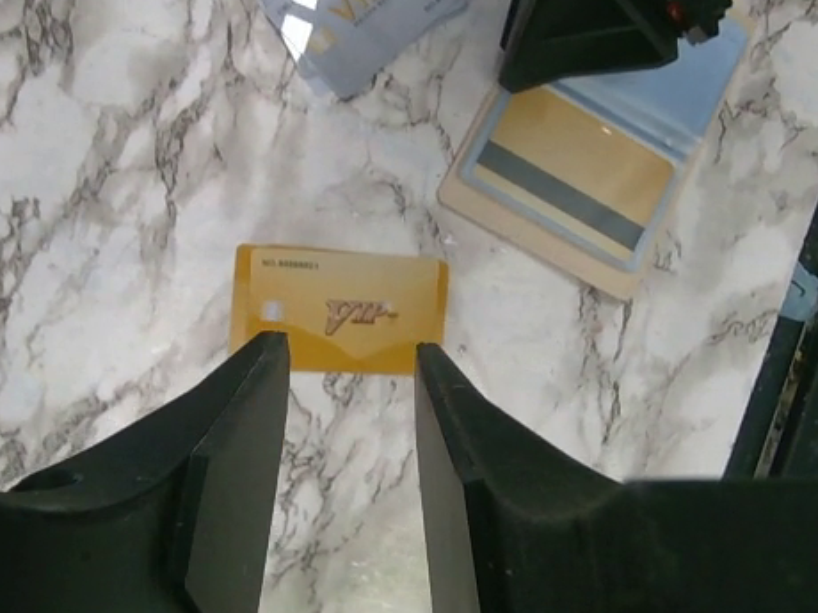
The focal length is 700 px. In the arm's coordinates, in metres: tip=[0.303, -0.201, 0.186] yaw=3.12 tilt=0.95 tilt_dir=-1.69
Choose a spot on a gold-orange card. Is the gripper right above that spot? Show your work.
Gold-orange card: pixel (352, 310)
Where the gripper would land: (311, 340)
Error right in the picture: about 0.019 m
Error up in the picture: about 0.013 m
Picture right, in the arm's axes = (cos(yaw), sin(yaw)) = (cos(3.12), sin(3.12)) = (-1.000, 0.022)
Picture up, in the arm's axes = (-sin(yaw), cos(yaw)) = (-0.022, -1.000)
Move = error right * picture right + error up * picture up = 0.019 * (-1.000, 0.022) + 0.013 * (-0.022, -1.000) = (-0.019, -0.013) m
Goal = tip + move = (0.303, -0.201) + (-0.019, -0.013) = (0.284, -0.214) m
Length of the move = sqrt((-0.019)^2 + (-0.013)^2) = 0.023 m
Lined up (within 0.02 m)? 0.023 >= 0.02, so no
